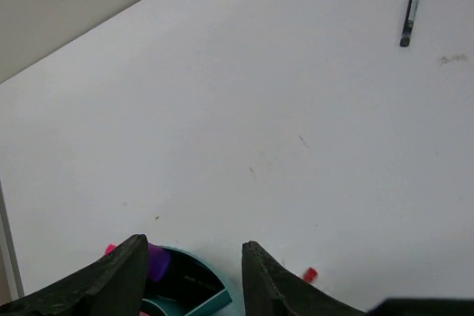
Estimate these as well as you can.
**Measure the gap from the fingertips to the dark pen. Report lengths in centimetres. Return JSON.**
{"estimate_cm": 38.0}

